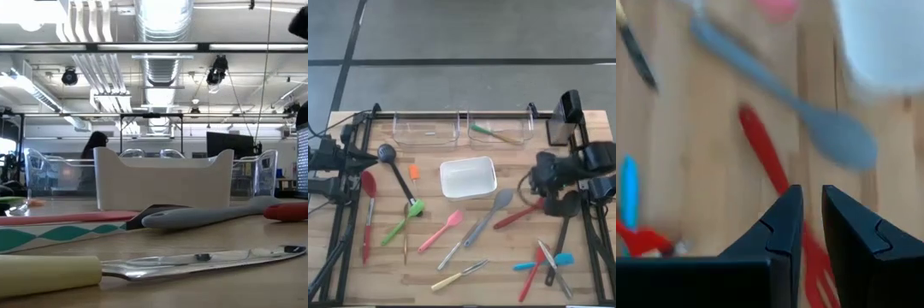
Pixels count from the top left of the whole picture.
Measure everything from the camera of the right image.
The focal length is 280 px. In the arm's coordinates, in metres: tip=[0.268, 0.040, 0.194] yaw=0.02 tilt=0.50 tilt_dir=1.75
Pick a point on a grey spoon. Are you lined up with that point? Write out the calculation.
Grey spoon: pixel (843, 140)
Where the gripper would land: (817, 192)
Error right in the picture ~ 0.031 m
Error up in the picture ~ 0.059 m
Picture right, in the arm's axes = (cos(yaw), sin(yaw)) = (cos(0.02), sin(0.02)) = (1.000, 0.020)
Picture up, in the arm's axes = (-sin(yaw), cos(yaw)) = (-0.020, 1.000)
Move = error right * picture right + error up * picture up = 0.031 * (1.000, 0.020) + 0.059 * (-0.020, 1.000) = (0.030, 0.060) m
New position = tip + move = (0.268, 0.040) + (0.030, 0.060) = (0.298, 0.100) m
Distance to move = sqrt(0.030**2 + 0.060**2) = 0.067 m
Lined up (within 0.02 m)? 0.067 >= 0.02, so no
